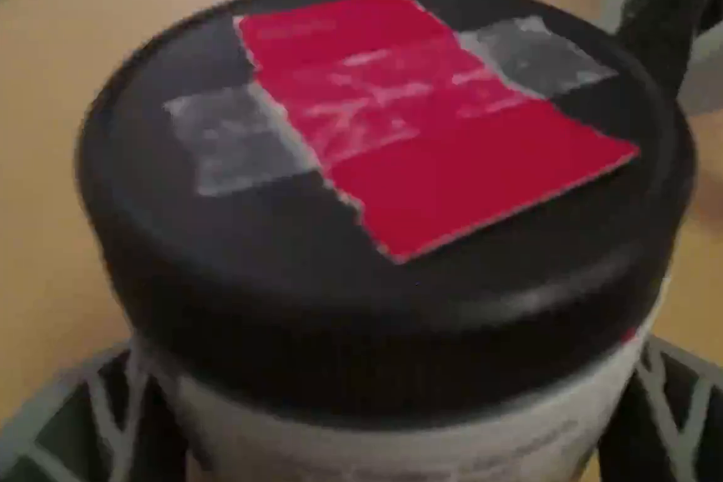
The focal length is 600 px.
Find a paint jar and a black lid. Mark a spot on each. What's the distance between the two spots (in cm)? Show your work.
Paint jar: pixel (396, 425), depth: about 5.9 cm
Black lid: pixel (264, 287), depth: about 5.1 cm
Gap across the image: about 1.9 cm
Depth gap = 5.9 - 5.1 = 0.8 cm
Distance = sqrt(gap across the image^2 + depth gap^2) = sqrt(1.9^2 + 0.8^2) = 2.1 cm
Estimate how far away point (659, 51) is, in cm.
11.6
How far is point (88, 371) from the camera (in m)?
0.086
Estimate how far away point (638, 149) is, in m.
0.066
